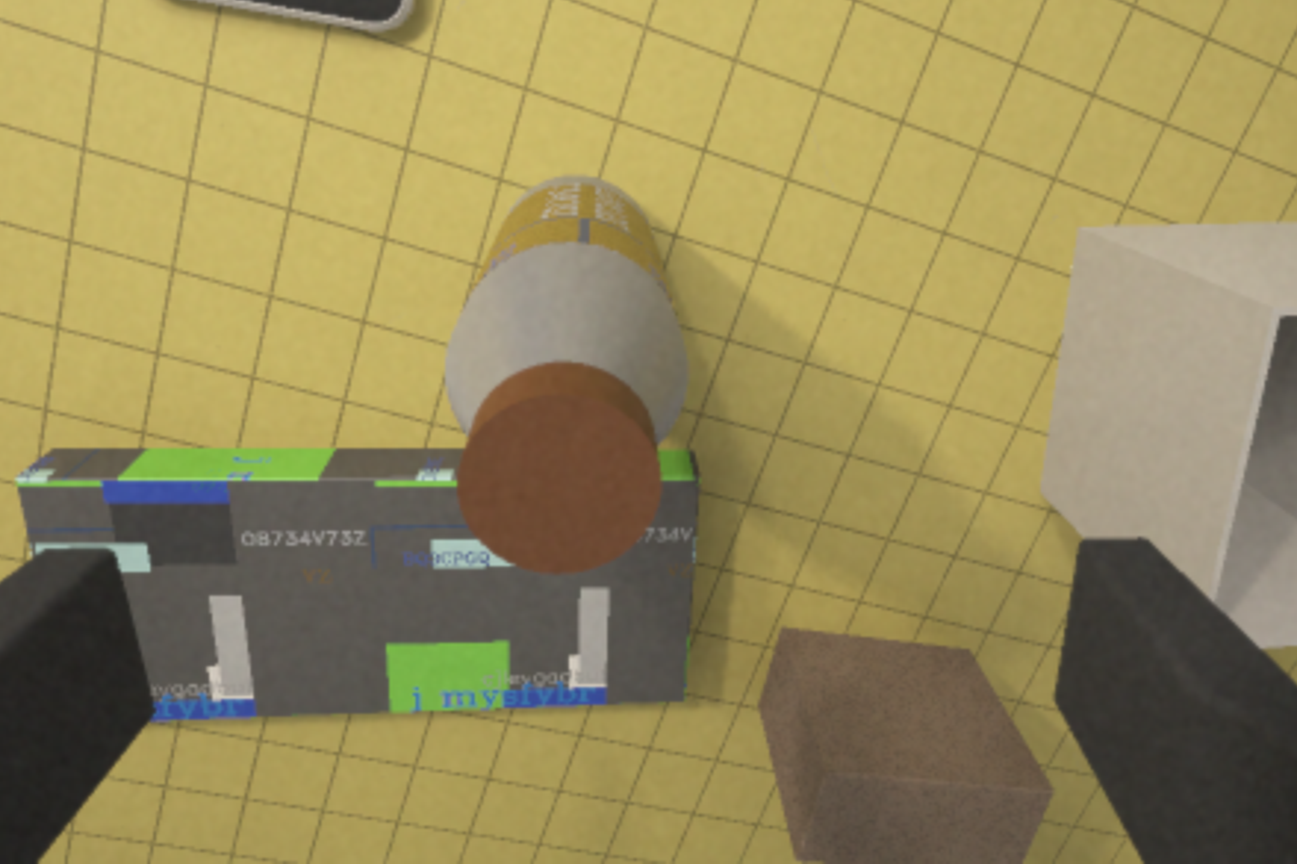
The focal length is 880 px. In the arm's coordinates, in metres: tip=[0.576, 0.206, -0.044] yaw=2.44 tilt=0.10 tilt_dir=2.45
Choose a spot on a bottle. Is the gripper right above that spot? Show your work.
Bottle: pixel (567, 420)
Going straight down, the gripper lands at: (603, 495)
Error right in the picture ≈ -0.005 m
Error up in the picture ≈ 0.012 m
Picture right, in the arm's axes = (cos(yaw), sin(yaw)) = (cos(2.44), sin(2.44)) = (-0.764, 0.645)
Picture up, in the arm's axes = (-sin(yaw), cos(yaw)) = (-0.645, -0.764)
Move = error right × picture right + error up × picture up = -0.005 × (-0.764, 0.645) + 0.012 × (-0.645, -0.764) = (-0.004, -0.012) m
Target = tip + move = (0.576, 0.206) + (-0.004, -0.012) = (0.572, 0.194) m
Length of the move = √((-0.004)² + (-0.012)²) = 0.013 m
Lined up (within 0.02 m)? 0.013 < 0.02, so yes
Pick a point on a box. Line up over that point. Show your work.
Box: pixel (361, 585)
Going straight down, the gripper lands at: (603, 495)
Error right in the picture ≈ -0.076 m
Error up in the picture ≈ -0.097 m
Picture right, in the arm's axes = (cos(yaw), sin(yaw)) = (cos(2.44), sin(2.44)) = (-0.764, 0.645)
Picture up, in the arm's axes = (-sin(yaw), cos(yaw)) = (-0.645, -0.764)
Move = error right × picture right + error up × picture up = -0.076 × (-0.764, 0.645) + (-0.097) × (-0.645, -0.764) = (0.121, 0.025) m
Target = tip + move = (0.576, 0.206) + (0.121, 0.025) = (0.697, 0.231) m
Length of the move = √(0.121² + 0.025²) = 0.124 m
Already lined up (within 0.02 m)? 0.124 ≥ 0.02, so no
